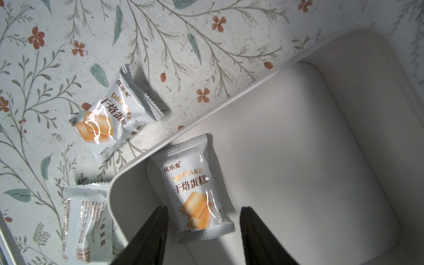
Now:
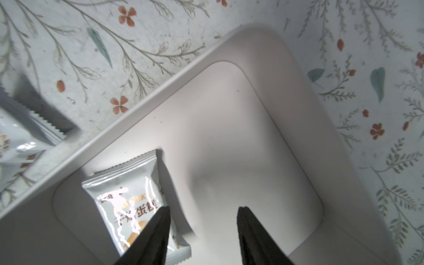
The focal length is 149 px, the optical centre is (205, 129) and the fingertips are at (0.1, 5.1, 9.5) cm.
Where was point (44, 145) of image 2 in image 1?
[151, 120]
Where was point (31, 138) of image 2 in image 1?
[145, 113]
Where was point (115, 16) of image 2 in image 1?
[209, 23]
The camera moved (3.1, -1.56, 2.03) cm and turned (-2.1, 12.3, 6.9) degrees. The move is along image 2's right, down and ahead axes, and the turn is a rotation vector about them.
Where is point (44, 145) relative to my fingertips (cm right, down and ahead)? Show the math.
Match in image 1: (151, 120)
Lens distortion: small
Without the rotation = (151, 120) rotated by (2.1, -12.3, -6.9) degrees = (110, 123)
Shift in x = 110 - 44 = 66 px
Pixels from centre = 110 - 205 = -95 px
Depth = (focal length * move right - pixels from centre * move ahead) / shift = (149 * 3.1 - (-95) * 2.03) / 66 = (461.9 - (-192.85)) / 66 = 654.75 / 66 = 9.9 cm
Right of the camera = (x - centre x) * depth / focal length = (44 - 205) * 9.9 / 149 = -10.7 cm
Down from the camera = (y - centre y) * depth / focal length = (145 - 129) * 9.9 / 149 = 1.1 cm
Offset = (right, down, depth) - fingertips = (-10.7, 1.1, 9.9) - (0.1, 5.1, 9.5) = (-10.8, -4.0, 0.4) cm
If I closed now, would that point be between the fingertips? no
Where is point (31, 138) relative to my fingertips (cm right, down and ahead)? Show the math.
Match in image 1: (145, 113)
Lens distortion: small
Without the rotation = (145, 113) rotated by (2.1, -12.3, -6.9) degrees = (101, 115)
Shift in x = 101 - 31 = 70 px
Pixels from centre = 101 - 205 = -104 px
Depth = (focal length * move right - pixels from centre * move ahead) / shift = (149 * 3.1 - (-104) * 2.03) / 70 = (461.9 - (-211.12)) / 70 = 673.02 / 70 = 9.6 cm
Right of the camera = (x - centre x) * depth / focal length = (31 - 205) * 9.6 / 149 = -11.2 cm
Down from the camera = (y - centre y) * depth / focal length = (138 - 129) * 9.6 / 149 = 0.6 cm
Offset = (right, down, depth) - fingertips = (-11.2, 0.6, 9.6) - (0.1, 5.1, 9.5) = (-11.3, -4.5, 0.1) cm
If I closed now, would that point be between the fingertips? no
